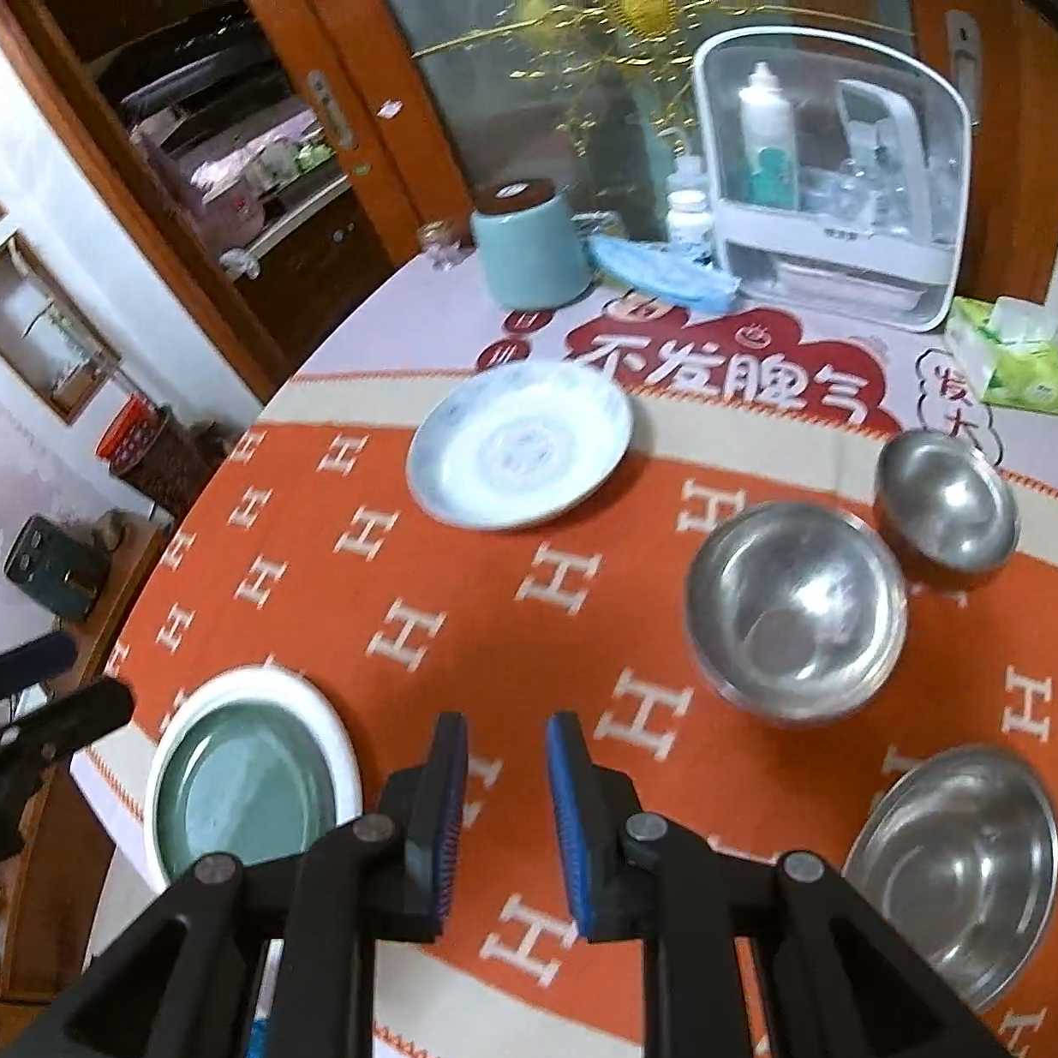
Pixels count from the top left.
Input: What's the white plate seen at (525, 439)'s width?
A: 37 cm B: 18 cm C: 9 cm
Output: B
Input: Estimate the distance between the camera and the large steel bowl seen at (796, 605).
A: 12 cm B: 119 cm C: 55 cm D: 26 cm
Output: D
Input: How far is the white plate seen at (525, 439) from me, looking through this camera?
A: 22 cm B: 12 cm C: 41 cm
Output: C
